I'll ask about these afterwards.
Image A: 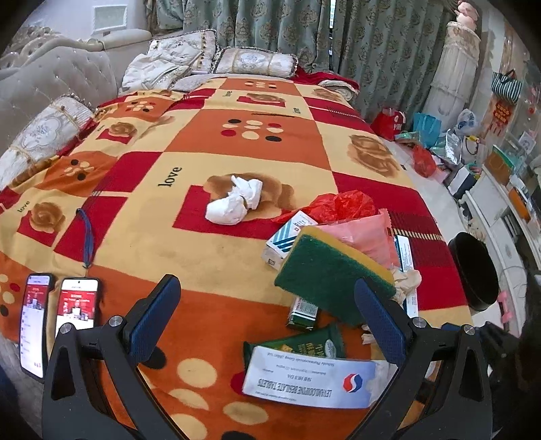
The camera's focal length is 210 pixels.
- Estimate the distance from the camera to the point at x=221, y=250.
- About 24 centimetres
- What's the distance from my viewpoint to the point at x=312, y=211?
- About 25 centimetres
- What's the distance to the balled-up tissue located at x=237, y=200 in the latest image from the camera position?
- About 25 centimetres
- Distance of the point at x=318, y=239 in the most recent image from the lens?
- About 16 centimetres
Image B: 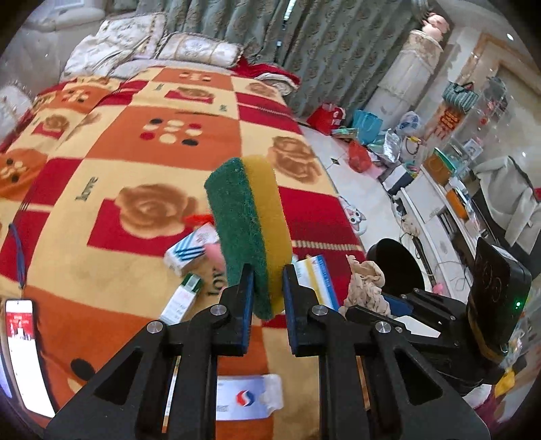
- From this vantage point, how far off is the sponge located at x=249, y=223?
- About 11 centimetres
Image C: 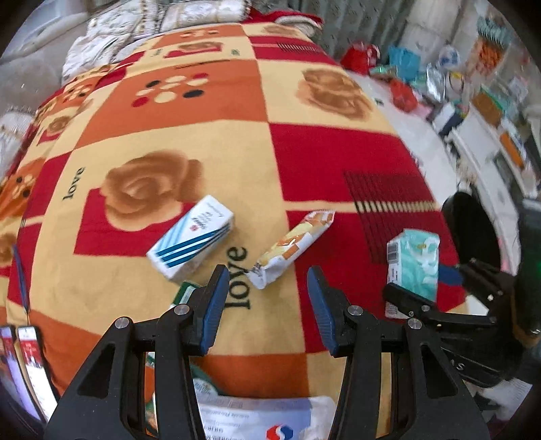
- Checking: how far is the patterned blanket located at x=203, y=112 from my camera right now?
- About 26 centimetres
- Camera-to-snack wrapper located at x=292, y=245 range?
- About 16 centimetres
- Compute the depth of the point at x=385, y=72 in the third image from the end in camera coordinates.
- About 148 centimetres
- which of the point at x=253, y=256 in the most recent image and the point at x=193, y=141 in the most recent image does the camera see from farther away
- The point at x=193, y=141 in the most recent image
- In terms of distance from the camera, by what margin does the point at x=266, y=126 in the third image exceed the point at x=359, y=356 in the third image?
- About 20 centimetres
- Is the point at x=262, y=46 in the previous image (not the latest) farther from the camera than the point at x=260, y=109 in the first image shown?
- Yes
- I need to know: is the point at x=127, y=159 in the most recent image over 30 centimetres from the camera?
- No
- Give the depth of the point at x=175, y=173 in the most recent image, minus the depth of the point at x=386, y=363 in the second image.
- 16 centimetres
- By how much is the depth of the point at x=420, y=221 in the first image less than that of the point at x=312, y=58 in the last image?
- 8 centimetres
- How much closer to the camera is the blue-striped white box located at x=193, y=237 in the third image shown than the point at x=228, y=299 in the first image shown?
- 6 centimetres
